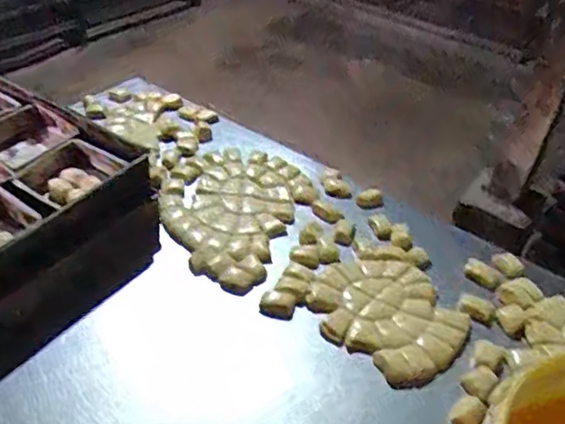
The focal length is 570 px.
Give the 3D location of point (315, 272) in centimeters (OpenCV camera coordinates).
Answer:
(4.5, 8.3, 78.4)

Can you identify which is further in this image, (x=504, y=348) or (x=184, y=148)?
(x=184, y=148)

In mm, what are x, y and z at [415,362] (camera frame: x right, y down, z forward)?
(158, 178, 680)

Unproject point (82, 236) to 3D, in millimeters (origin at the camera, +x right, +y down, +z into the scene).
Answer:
(-250, 31, 718)

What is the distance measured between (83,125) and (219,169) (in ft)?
0.723

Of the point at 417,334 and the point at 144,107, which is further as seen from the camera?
the point at 144,107

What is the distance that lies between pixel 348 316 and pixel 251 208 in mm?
241

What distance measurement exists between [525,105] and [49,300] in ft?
4.737

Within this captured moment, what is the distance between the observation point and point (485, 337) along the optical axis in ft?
2.319

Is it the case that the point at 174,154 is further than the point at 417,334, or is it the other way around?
the point at 174,154

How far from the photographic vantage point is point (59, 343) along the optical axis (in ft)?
2.195

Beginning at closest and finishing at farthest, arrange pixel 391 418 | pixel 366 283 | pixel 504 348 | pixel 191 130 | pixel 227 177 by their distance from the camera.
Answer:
pixel 391 418, pixel 504 348, pixel 366 283, pixel 227 177, pixel 191 130

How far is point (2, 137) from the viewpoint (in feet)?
2.897

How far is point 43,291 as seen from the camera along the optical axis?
683 millimetres

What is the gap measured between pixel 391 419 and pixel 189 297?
0.292 m

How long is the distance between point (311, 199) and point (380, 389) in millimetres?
338

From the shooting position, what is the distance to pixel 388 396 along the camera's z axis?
65.1 cm

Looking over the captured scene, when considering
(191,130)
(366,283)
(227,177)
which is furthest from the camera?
(191,130)

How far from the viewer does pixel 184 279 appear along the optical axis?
0.767 m

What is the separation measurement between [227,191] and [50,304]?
1.030 feet

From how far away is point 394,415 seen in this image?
63.3 centimetres

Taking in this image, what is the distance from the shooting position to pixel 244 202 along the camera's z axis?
88.0 cm

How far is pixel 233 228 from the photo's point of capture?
0.833 metres
